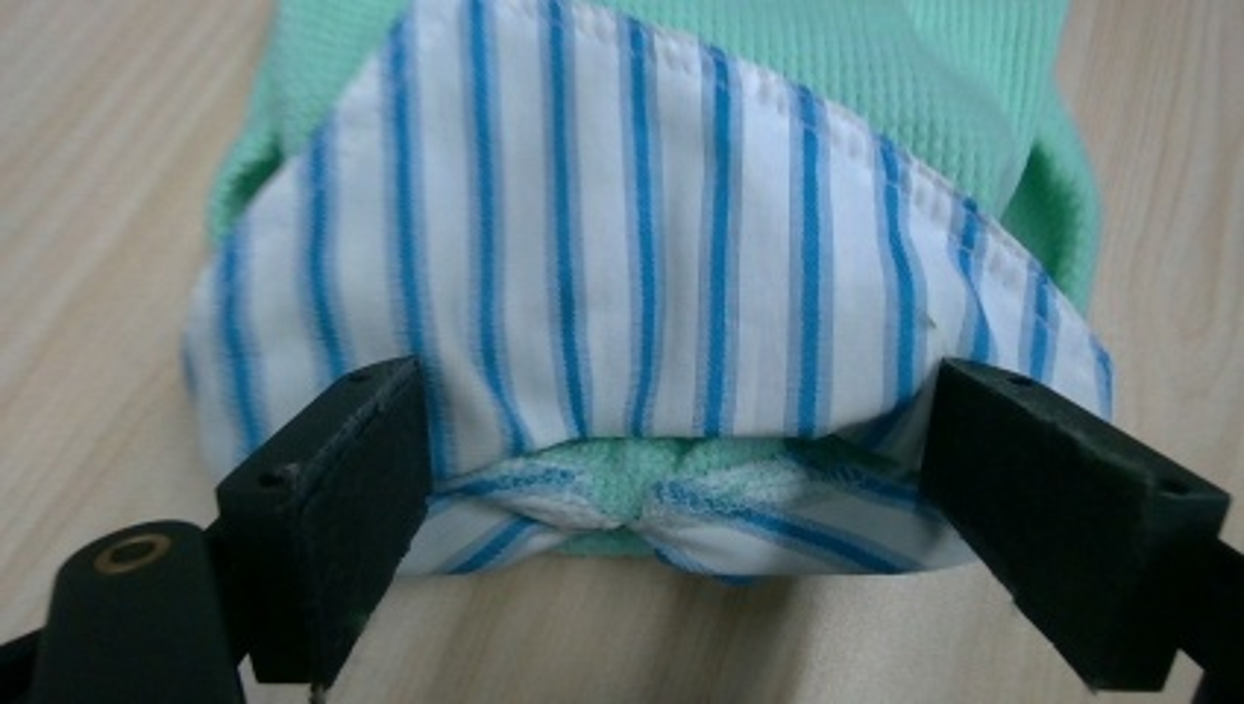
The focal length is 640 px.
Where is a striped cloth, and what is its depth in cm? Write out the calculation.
Location: (585, 215)
Opposite edges: (290, 161), (920, 496)
Size in the image = √((920 - 290)² + (496 - 161)²) = 714 px
Physical size ≈ 10.5 cm
Distance = focal length · physical size / size in the image = 640 · 10.5 / 714 = 9.4 cm
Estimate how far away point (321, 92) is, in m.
0.104
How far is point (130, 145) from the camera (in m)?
0.134
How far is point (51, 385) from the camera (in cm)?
12.0
